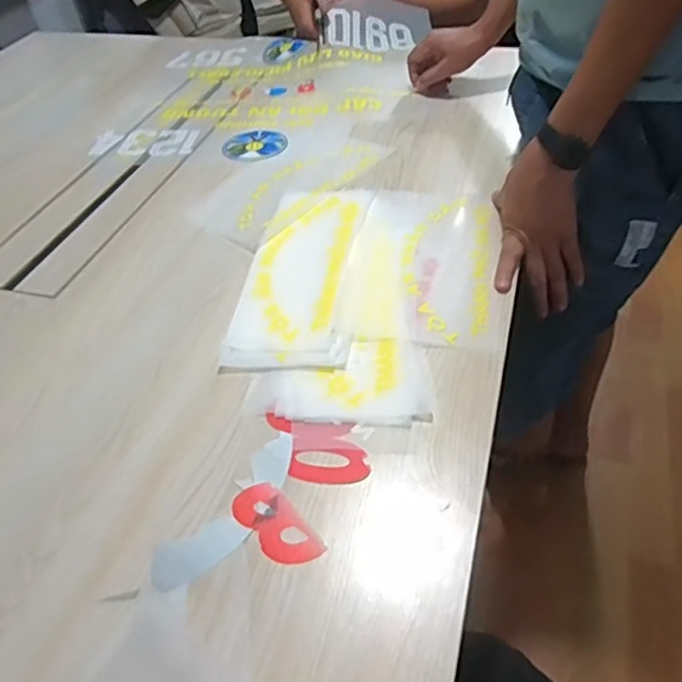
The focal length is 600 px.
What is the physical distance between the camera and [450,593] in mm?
434

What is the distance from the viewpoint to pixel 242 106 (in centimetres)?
109.4

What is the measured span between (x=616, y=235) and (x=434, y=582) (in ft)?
1.551

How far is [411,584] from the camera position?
0.440 m

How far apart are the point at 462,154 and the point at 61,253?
590 mm

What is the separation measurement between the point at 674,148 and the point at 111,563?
720 mm

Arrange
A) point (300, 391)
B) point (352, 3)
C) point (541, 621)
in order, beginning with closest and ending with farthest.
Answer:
point (300, 391)
point (541, 621)
point (352, 3)

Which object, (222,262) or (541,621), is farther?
(541,621)

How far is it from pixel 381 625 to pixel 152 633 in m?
0.161

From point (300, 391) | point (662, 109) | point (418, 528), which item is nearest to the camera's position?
point (418, 528)

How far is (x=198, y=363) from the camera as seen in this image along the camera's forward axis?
2.030 ft

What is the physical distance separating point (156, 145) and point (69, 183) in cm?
16.4

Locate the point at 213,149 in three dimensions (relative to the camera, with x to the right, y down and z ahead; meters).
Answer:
(-0.209, -0.313, 0.973)

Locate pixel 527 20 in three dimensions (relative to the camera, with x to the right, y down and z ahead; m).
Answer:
(0.239, -0.412, 0.765)

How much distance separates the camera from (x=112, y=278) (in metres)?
0.739

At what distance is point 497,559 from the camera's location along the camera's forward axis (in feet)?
3.843

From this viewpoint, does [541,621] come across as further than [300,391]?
Yes

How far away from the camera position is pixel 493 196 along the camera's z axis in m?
0.802

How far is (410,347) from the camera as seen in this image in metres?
0.607

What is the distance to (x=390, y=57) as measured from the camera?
115.6cm

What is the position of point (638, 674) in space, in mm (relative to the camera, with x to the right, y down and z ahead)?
(523, 586, 1047)

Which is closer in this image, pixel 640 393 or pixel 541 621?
pixel 541 621

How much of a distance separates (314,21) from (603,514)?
119.8cm
